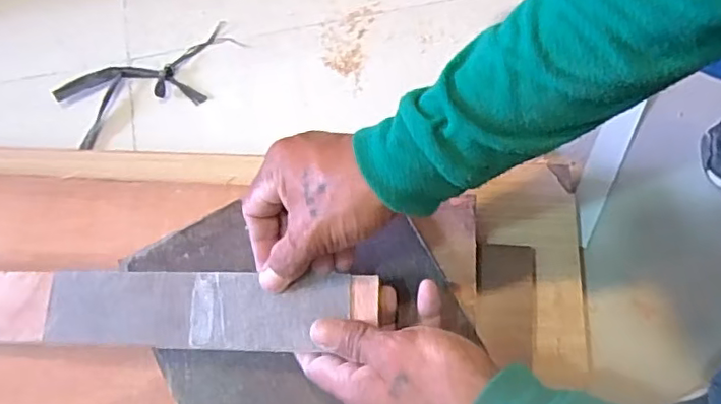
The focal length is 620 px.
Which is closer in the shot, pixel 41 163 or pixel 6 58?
pixel 41 163

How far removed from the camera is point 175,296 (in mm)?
432

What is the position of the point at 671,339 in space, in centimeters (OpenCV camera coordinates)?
(26.9, 11.9, 53.4)

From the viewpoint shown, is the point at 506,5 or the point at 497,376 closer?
the point at 497,376

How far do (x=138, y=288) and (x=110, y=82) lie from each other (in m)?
0.29

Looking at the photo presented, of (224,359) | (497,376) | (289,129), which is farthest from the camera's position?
(289,129)

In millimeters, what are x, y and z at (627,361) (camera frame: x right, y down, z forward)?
(226, 135, 521)

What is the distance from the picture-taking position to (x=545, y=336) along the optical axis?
50.4 cm

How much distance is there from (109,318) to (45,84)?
1.091 feet

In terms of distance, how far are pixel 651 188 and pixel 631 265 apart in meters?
0.08

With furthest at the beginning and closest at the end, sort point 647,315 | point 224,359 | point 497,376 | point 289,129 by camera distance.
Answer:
point 289,129
point 647,315
point 224,359
point 497,376

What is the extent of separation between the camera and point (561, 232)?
53.5 cm

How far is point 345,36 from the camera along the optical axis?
0.65 metres

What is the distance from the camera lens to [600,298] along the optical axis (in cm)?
55.1

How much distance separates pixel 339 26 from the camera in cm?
65.6

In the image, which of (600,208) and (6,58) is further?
(6,58)

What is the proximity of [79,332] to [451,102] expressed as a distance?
0.979 ft

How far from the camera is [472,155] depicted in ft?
1.11

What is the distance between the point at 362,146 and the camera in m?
0.36

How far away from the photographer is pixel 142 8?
663 millimetres

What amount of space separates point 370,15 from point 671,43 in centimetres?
40.5

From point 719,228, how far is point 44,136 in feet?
2.21

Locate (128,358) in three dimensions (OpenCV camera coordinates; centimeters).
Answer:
(-17.6, 11.9, 46.6)
